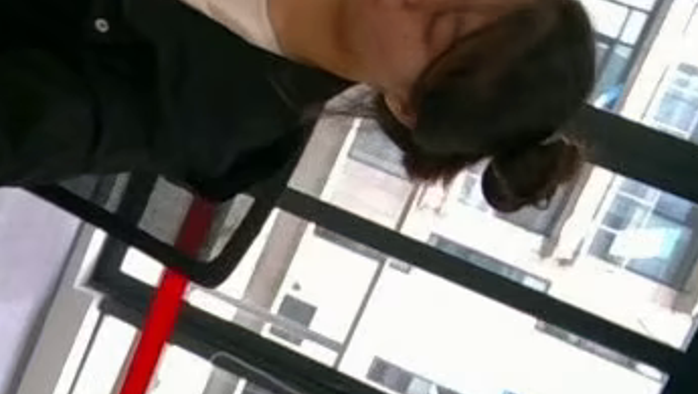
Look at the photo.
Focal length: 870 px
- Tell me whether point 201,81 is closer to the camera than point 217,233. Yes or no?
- Yes
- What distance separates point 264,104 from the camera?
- 878 millimetres
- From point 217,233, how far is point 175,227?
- 62 millimetres
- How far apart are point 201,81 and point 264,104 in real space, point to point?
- 72 millimetres
